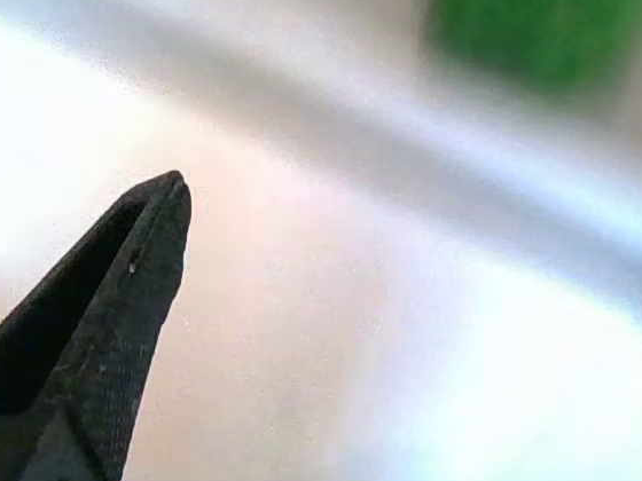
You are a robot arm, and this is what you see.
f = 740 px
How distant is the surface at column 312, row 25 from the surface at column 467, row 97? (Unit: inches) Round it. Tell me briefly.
About 2 in.

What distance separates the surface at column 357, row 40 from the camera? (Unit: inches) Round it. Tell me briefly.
Its depth is about 9 in.

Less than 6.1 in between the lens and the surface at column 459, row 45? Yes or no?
No.

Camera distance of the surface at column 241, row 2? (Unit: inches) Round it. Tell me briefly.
I'd say 10 in.

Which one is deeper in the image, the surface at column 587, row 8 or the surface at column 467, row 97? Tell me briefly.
The surface at column 467, row 97 is more distant.

